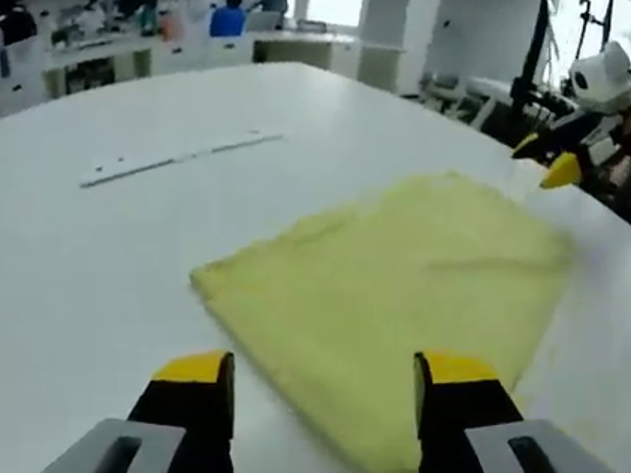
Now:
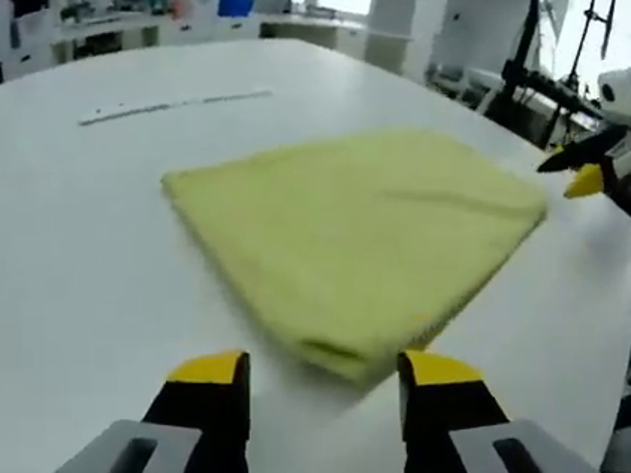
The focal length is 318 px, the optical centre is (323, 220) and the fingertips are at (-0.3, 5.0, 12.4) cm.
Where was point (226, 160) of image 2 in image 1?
[254, 239]
